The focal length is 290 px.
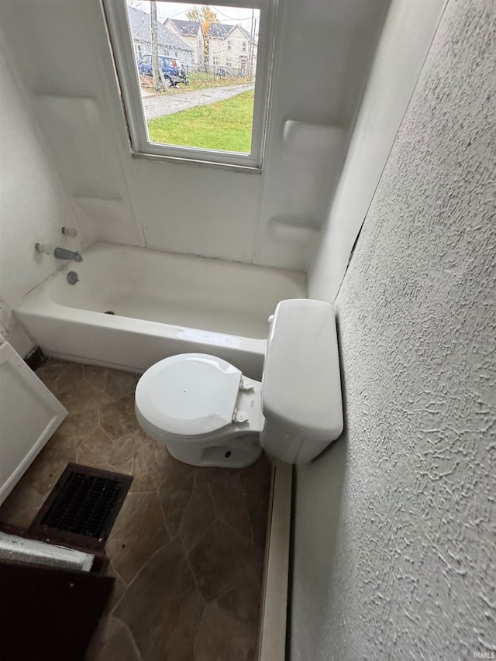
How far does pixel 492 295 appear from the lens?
0.84ft

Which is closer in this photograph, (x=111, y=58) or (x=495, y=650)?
(x=495, y=650)

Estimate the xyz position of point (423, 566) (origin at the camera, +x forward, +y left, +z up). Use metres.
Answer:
(0.29, -0.18, -0.24)

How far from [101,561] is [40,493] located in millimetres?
394

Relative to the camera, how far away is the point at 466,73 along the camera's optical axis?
0.36 metres

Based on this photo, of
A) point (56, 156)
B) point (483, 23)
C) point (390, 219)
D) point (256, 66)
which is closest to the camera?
point (483, 23)

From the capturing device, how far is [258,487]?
4.03 feet

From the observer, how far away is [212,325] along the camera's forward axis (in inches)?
72.9

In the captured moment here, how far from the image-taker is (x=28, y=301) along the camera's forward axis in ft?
4.71

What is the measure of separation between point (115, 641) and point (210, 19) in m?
2.21

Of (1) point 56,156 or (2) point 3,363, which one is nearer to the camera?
(2) point 3,363

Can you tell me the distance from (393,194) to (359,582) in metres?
0.66

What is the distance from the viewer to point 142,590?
976mm

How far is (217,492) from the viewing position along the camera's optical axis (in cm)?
120

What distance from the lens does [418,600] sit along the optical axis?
11.3 inches

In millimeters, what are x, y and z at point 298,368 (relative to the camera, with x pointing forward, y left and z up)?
(722, -128, -96)

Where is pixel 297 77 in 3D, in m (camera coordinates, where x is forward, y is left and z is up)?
(1.12, -0.19, 0.99)

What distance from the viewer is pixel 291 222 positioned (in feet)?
5.09

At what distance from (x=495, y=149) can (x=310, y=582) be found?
0.87m

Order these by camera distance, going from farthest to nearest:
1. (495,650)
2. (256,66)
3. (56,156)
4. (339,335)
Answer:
1. (56,156)
2. (256,66)
3. (339,335)
4. (495,650)

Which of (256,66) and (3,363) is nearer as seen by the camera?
(3,363)

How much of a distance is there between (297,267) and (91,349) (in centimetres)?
125

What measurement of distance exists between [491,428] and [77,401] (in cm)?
165
